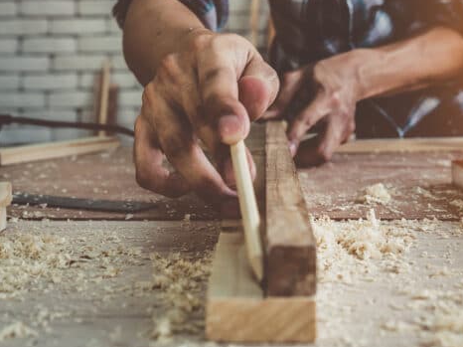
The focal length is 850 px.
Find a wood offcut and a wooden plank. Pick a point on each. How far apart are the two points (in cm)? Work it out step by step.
Wood offcut: pixel (56, 149), depth: about 127.3 cm
Wooden plank: pixel (285, 223), depth: about 55.9 cm
Gap across the image: about 28.8 cm
Depth gap = 127.3 - 55.9 = 71.4 cm
Straight-line distance = sqrt(gap across the image^2 + depth gap^2) = sqrt(28.8^2 + 71.4^2) = 77.0 cm
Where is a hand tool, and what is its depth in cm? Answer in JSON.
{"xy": [23, 198], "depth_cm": 87.1}
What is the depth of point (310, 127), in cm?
107.1
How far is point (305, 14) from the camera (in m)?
1.34
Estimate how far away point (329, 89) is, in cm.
109.7
